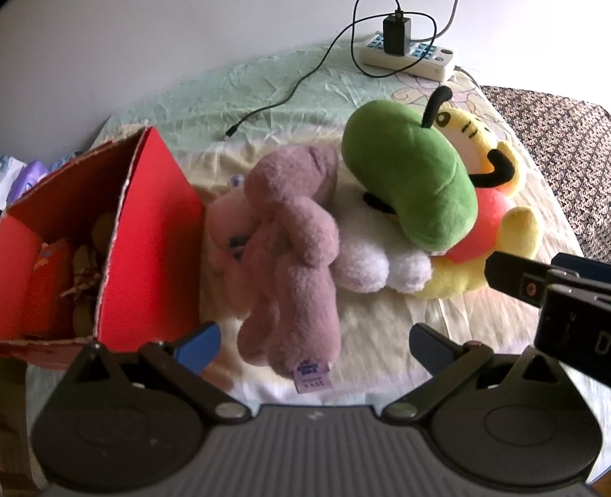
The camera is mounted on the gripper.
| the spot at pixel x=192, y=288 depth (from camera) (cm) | 26.3 |
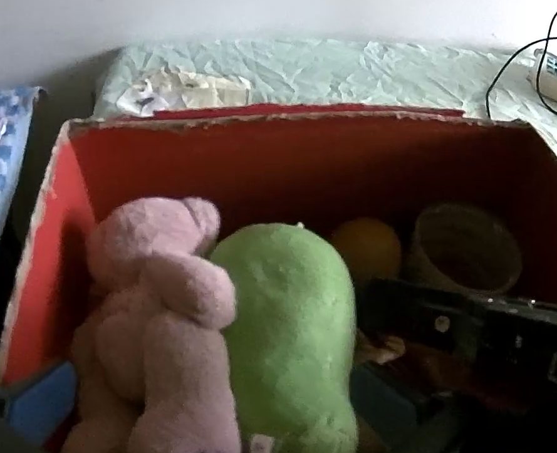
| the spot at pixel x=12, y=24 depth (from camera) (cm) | 52.8 |
